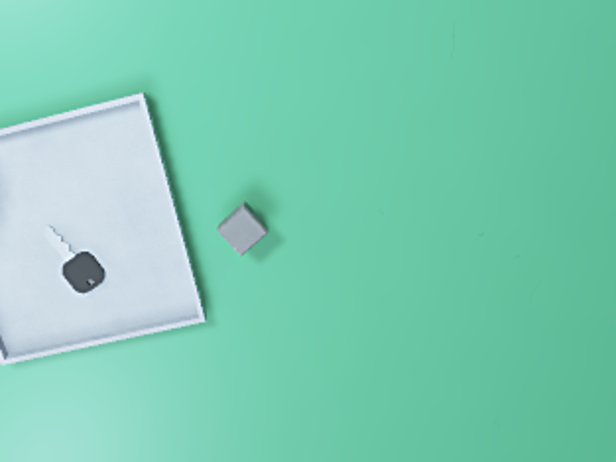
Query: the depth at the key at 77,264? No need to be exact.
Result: That's 41 centimetres.
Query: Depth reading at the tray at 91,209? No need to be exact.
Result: Around 40 centimetres.
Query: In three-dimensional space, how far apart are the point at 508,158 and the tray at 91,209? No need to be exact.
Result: Approximately 25 centimetres.
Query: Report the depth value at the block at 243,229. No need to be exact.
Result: It's roughly 40 centimetres from the lens.
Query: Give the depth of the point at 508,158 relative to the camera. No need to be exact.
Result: Maybe 42 centimetres.
